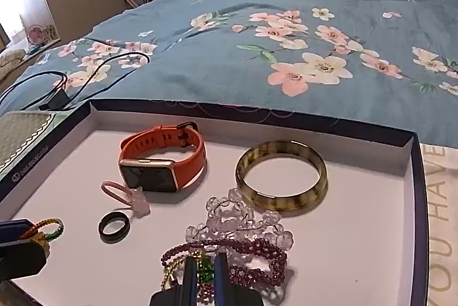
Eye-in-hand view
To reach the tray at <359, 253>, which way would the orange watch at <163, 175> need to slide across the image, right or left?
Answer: Right
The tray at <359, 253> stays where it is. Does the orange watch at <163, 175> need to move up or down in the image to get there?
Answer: Down
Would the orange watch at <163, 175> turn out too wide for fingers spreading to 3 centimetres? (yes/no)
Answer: Yes
